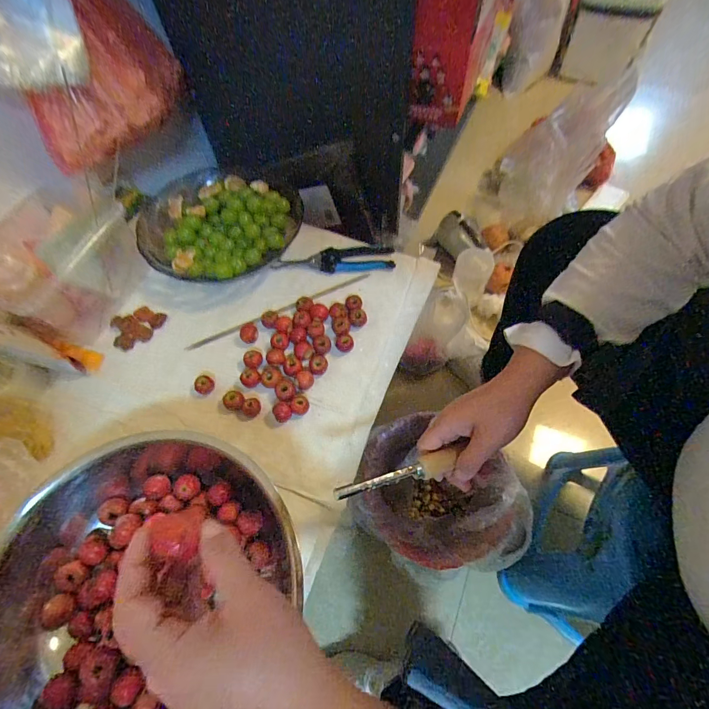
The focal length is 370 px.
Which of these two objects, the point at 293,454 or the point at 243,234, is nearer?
the point at 293,454

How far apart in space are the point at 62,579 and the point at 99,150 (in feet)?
1.656

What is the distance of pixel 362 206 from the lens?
35.74 inches

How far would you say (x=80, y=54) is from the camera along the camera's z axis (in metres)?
0.423

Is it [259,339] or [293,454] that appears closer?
[293,454]

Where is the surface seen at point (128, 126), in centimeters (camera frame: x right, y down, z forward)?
(-29.5, -29.8, 48.6)

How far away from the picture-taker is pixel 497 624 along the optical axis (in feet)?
2.031

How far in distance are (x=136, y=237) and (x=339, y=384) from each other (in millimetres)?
357

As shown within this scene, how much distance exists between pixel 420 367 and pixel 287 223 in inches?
16.21

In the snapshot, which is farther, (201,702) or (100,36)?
(100,36)

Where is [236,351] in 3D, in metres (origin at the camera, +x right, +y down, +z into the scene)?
(-0.165, -0.004, 0.521)

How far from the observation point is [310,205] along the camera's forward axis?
2.238ft

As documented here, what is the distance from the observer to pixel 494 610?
2.069ft

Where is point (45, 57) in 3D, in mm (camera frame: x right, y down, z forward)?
(-337, -324, 405)

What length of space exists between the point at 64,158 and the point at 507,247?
895 millimetres

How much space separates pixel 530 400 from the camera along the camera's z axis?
0.336 m

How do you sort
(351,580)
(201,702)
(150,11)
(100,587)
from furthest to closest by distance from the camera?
(351,580) > (150,11) > (100,587) > (201,702)

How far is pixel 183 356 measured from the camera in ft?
1.700

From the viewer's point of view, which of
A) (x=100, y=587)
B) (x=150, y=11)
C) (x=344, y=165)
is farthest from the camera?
(x=344, y=165)

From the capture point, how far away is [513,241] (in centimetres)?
94.5

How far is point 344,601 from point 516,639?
0.939 feet

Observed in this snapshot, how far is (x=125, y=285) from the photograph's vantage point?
549 mm

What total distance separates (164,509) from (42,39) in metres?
0.524
